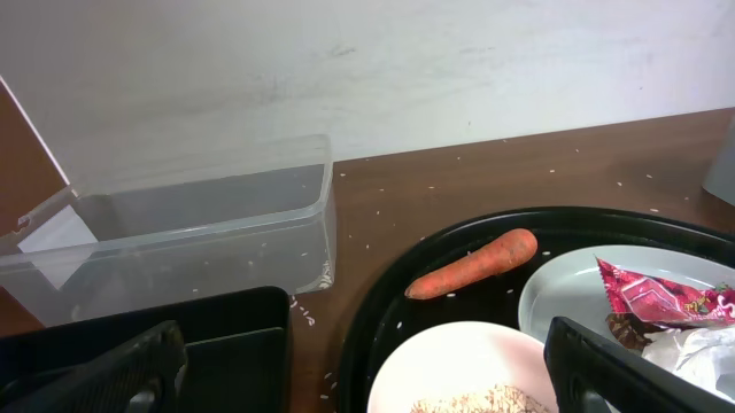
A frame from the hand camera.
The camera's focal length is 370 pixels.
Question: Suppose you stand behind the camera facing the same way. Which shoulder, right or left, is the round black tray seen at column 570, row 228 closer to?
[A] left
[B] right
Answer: [B] right

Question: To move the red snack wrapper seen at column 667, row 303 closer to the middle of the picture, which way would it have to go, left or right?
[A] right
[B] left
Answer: [B] left

